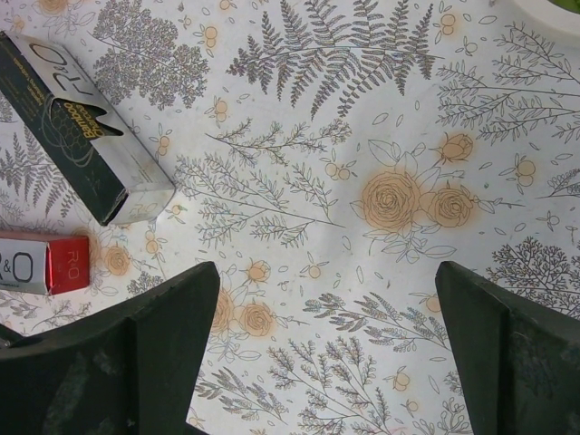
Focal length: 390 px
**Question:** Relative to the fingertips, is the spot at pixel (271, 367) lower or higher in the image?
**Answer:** lower

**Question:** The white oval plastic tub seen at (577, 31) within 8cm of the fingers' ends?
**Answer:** no

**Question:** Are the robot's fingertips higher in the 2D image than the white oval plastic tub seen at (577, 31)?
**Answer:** no

